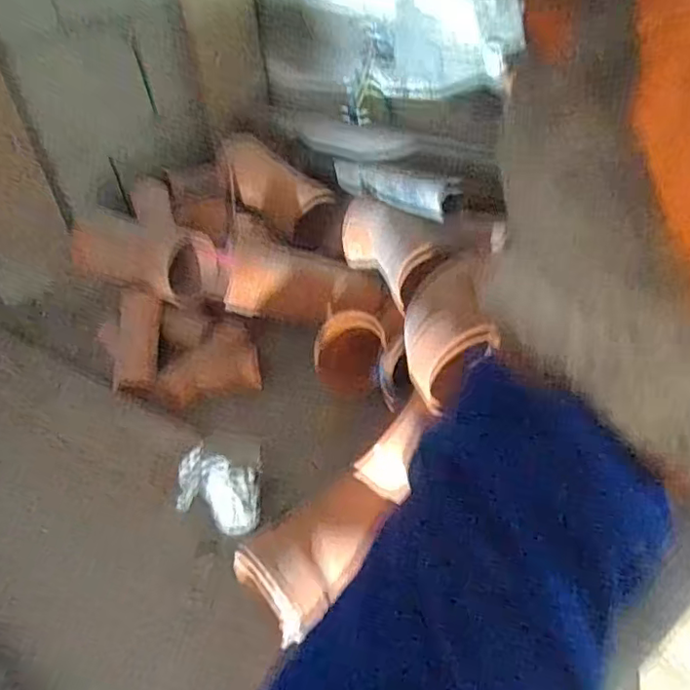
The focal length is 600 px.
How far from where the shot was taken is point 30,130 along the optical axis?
3.439 feet

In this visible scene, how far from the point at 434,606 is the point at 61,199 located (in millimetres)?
1149

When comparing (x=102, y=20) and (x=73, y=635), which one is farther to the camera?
(x=102, y=20)

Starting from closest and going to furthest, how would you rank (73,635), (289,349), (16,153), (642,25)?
1. (642,25)
2. (73,635)
3. (289,349)
4. (16,153)

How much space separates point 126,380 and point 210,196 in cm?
42.0

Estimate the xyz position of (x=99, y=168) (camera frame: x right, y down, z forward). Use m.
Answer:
(-0.472, -0.340, 1.164)

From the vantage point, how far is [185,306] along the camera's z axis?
3.253 ft

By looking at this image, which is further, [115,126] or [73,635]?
[115,126]

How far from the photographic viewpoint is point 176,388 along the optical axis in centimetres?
94.1

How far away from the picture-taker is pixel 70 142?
1.110 meters

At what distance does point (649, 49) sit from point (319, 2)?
3.846 feet

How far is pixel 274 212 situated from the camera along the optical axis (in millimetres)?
1050

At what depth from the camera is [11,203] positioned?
1066 mm

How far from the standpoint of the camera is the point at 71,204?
3.736ft

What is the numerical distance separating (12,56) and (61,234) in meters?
0.298

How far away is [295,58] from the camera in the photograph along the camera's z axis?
1237mm

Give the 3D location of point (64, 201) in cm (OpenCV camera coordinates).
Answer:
(-52.3, -26.8, 113.0)

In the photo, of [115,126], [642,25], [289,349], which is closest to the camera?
[642,25]

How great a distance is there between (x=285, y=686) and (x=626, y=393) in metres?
0.129

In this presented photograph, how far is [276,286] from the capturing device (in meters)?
0.928

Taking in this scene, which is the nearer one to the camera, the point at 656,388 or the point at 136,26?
the point at 656,388

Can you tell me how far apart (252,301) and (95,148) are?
505 mm

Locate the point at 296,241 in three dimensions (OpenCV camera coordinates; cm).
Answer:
(-8.4, -18.0, 105.2)
